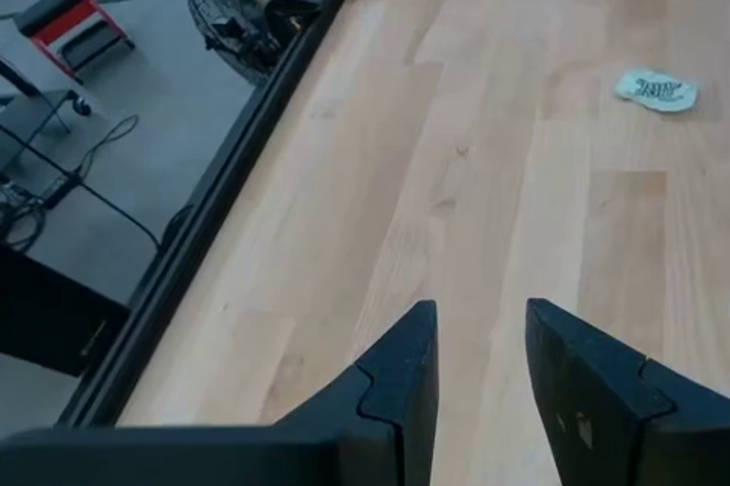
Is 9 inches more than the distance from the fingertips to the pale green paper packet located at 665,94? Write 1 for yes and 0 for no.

0

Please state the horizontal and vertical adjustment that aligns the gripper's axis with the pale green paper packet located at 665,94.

6.3 inches to the right; 1.0 inches up

